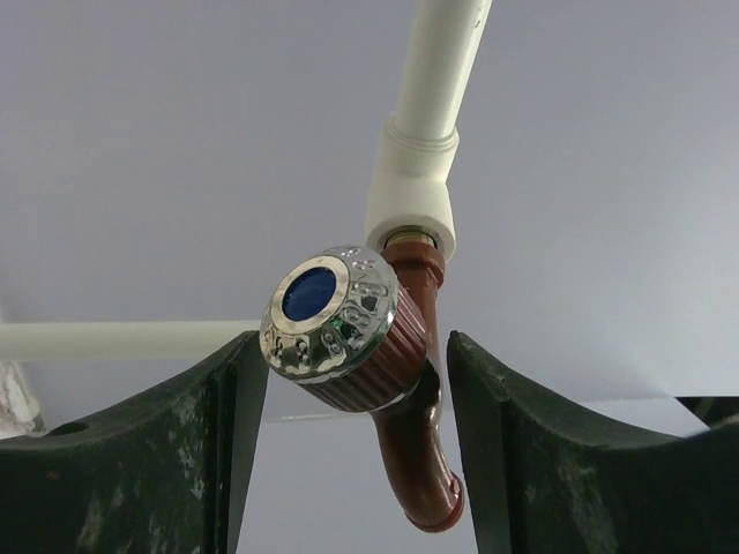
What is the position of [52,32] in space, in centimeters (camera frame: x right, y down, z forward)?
(-28.0, -21.6, 39.0)

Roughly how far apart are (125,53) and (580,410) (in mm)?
476

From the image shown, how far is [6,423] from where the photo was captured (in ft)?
1.654

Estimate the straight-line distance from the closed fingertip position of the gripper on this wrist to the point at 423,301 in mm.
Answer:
28

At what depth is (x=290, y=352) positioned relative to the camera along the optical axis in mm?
99

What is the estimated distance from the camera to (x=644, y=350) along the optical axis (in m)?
0.656

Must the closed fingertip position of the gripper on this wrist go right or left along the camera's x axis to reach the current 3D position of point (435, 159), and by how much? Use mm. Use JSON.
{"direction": "right", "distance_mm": 31}

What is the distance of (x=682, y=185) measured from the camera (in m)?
0.524

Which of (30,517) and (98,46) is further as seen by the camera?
(98,46)

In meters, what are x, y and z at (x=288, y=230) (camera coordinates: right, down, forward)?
(-0.096, -0.057, 0.513)

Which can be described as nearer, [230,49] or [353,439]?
[230,49]

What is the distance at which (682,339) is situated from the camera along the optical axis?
651 millimetres

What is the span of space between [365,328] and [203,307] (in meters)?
0.495

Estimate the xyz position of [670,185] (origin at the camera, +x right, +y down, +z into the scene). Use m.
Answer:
(0.347, -0.111, 0.523)

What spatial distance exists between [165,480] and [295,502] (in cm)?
53.0

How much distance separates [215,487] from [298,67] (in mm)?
417

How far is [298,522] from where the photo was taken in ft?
1.711

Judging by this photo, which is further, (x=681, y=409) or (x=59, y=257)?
(x=681, y=409)

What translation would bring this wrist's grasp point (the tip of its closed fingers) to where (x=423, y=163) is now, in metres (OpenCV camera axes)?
(0.026, -0.066, 0.030)

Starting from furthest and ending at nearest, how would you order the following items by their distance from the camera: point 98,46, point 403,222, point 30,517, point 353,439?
point 353,439 > point 98,46 > point 403,222 > point 30,517

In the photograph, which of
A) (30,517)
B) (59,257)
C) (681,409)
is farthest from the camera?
(681,409)

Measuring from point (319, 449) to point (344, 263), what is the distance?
21.99 inches

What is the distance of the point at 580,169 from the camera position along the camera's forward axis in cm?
50.4

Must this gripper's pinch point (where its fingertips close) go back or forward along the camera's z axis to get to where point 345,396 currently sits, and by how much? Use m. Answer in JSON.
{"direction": "back", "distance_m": 0.045}

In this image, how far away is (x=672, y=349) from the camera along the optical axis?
65.9 cm

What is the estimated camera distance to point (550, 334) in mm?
627

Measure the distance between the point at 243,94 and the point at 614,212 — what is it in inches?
17.25
